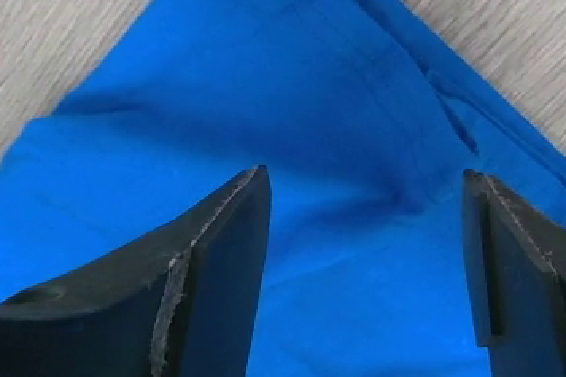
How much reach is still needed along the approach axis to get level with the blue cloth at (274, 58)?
7.6 centimetres

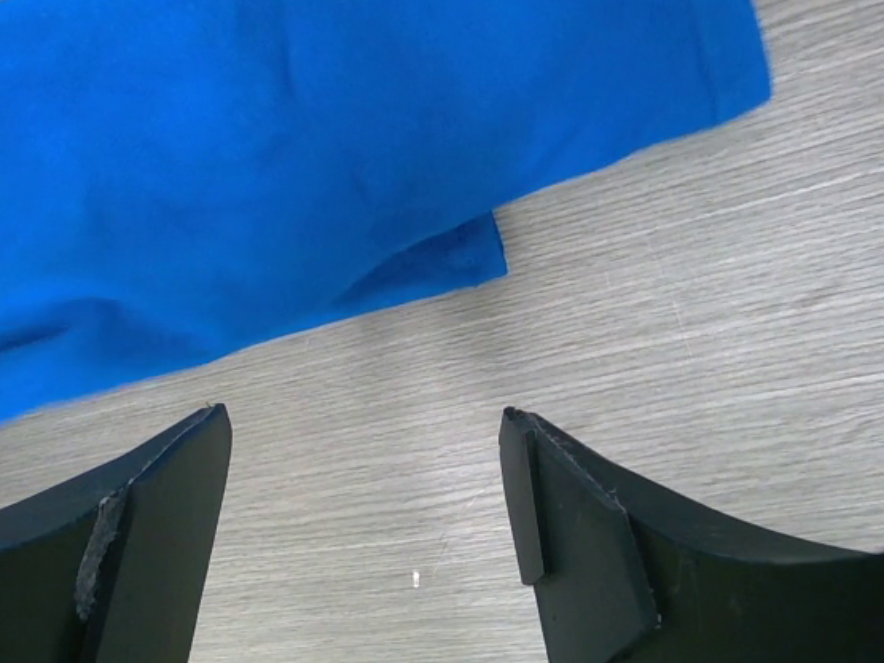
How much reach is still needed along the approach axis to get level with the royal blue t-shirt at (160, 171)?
10.7 centimetres

